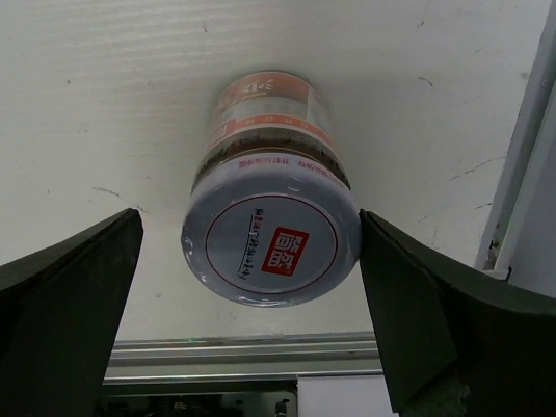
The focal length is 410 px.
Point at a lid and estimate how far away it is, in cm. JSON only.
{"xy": [270, 232], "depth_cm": 13.0}
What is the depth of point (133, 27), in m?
0.188
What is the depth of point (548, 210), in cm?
26.5
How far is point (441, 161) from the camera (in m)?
0.229
